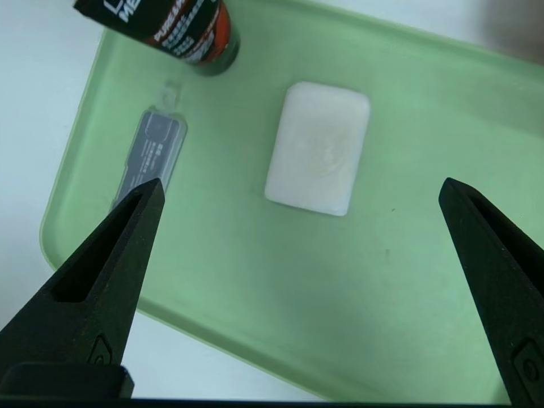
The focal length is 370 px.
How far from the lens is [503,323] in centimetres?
9.1

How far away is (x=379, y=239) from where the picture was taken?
271mm

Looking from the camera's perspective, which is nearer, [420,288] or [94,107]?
[420,288]

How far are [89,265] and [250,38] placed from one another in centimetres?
25.3

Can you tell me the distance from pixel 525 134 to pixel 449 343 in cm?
15.6

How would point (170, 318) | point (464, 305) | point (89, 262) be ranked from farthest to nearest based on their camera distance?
point (170, 318) → point (464, 305) → point (89, 262)

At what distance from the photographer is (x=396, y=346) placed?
0.27 meters

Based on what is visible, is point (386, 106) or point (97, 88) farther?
point (97, 88)

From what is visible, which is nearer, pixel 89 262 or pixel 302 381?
pixel 89 262

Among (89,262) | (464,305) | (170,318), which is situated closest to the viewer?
(89,262)

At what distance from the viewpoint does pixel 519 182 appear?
0.26 metres

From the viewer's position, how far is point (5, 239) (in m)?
0.32

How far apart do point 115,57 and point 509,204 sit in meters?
0.33

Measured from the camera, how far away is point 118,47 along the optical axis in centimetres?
31.1

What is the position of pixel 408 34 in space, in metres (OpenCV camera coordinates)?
(0.100, -0.124, 0.271)

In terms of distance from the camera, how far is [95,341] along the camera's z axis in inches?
2.99

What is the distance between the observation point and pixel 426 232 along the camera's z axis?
0.873ft

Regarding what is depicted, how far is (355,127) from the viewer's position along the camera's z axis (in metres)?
0.25

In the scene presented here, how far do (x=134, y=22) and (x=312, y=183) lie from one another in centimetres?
14.1

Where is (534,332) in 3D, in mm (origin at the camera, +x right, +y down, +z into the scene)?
(57, 28, 79)

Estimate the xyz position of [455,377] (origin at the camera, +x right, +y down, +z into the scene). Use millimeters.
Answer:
(129, 122, 258)

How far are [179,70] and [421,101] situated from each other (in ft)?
0.63

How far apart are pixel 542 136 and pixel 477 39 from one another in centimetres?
8.3
